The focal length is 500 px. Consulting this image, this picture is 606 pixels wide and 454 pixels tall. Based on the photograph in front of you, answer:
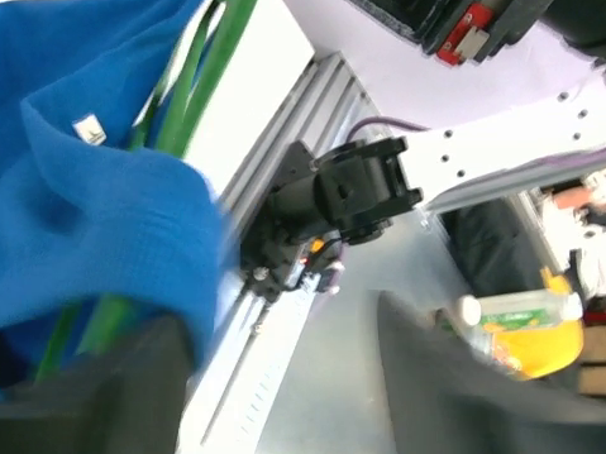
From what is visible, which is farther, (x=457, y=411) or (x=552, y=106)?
(x=552, y=106)

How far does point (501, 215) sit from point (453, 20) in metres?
0.753

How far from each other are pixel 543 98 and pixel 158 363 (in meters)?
0.733

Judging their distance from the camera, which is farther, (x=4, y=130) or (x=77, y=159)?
(x=4, y=130)

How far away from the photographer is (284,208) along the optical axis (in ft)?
1.639

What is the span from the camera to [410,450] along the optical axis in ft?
0.345

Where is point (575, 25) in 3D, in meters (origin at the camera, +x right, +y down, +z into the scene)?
(0.092, -0.068, 0.171)

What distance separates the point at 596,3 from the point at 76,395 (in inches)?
7.19

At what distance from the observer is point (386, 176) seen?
16.99 inches

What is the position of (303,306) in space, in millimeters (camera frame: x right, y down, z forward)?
(0, 86, 531)

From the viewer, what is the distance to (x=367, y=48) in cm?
71.9

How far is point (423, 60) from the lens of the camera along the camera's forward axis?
2.329ft

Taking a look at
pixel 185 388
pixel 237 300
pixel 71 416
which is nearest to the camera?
pixel 71 416

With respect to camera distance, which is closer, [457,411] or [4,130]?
[457,411]

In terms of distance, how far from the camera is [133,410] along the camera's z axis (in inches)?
3.44

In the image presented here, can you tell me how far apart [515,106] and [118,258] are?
0.719 metres

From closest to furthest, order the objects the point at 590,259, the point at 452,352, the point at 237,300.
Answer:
1. the point at 452,352
2. the point at 237,300
3. the point at 590,259

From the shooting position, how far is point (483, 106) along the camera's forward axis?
737 mm

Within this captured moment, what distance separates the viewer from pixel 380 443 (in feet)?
1.909

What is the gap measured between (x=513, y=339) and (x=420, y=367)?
1.556 m

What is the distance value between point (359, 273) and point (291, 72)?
269mm

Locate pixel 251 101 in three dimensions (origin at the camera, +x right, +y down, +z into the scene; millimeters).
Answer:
(-58, -138, 547)

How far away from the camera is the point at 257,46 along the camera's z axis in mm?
580
